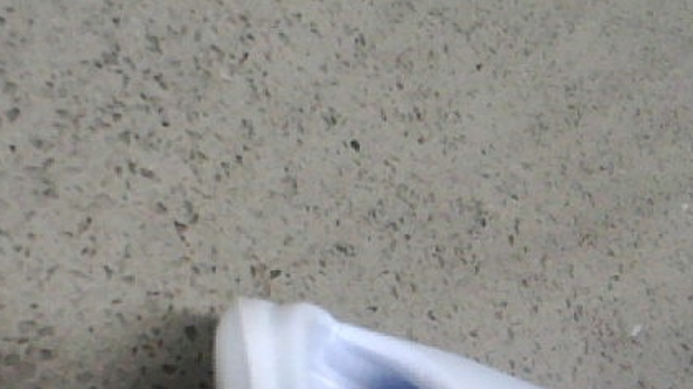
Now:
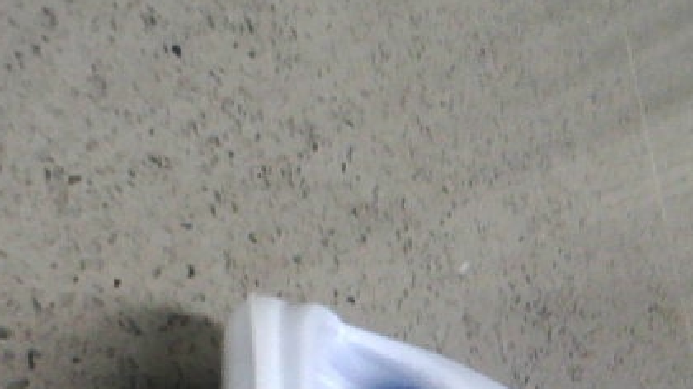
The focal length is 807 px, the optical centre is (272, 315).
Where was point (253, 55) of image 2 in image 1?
[420, 138]
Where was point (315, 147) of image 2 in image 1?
[482, 221]
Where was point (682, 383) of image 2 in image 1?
out of view
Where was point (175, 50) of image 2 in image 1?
[352, 141]
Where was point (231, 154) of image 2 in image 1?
[407, 234]
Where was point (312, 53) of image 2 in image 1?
[473, 130]
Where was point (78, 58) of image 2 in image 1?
[271, 159]
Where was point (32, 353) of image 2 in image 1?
out of view
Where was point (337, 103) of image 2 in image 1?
[499, 175]
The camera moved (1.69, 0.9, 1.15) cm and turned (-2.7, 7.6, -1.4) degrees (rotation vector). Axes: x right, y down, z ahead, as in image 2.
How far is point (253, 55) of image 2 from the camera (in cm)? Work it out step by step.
Match in image 1: (420, 138)
Lens distortion: small
With the camera's turn undone = (420, 138) rotated by (2.7, -7.6, 1.4) degrees = (317, 103)
Shift in x = 317 - 253 = 64 px
Pixels from centre = 317 - 272 = 45 px
Depth = (focal length · move right - pixels from centre · move ahead) / shift = (807 · 1.69 - 45 · 1.15) / 64 = (1363.83 - 51.75) / 64 = 1312.08 / 64 = 20.5 cm
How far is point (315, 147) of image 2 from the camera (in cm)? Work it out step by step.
Match in image 1: (482, 221)
Lens distortion: small
With the camera's turn undone = (482, 221) rotated by (2.7, -7.6, 1.4) degrees = (374, 189)
Shift in x = 374 - 315 = 59 px
Pixels from centre = 374 - 272 = 102 px
Depth = (focal length · move right - pixels from centre · move ahead) / shift = (807 · 1.69 - 102 · 1.15) / 59 = (1363.83 - 117.3) / 59 = 1246.53 / 59 = 21.1 cm
